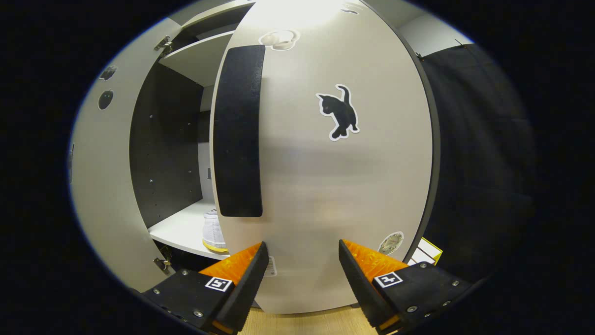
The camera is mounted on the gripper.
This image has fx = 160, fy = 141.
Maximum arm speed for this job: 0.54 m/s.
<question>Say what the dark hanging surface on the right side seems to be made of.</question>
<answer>It looks like black cloth.</answer>
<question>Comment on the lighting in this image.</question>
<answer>The scene is lit from above, with a bright glare at the top of the pale door and dark corners around the round fisheye view.</answer>
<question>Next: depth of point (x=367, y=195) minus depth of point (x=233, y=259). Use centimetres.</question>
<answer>About 4.0 cm further away.</answer>
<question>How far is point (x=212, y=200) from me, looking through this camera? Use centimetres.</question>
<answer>Roughly 43.5 cm.</answer>
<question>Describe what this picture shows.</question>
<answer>A two-fingered gripper with orange pads and printed markers faces a pale cabinet door decorated with stickers, including a black cat, with an open compartment to the left.</answer>
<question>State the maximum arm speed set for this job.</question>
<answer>0.54 m/s</answer>
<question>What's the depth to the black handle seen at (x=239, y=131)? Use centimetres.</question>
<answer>Approximately 10.2 cm.</answer>
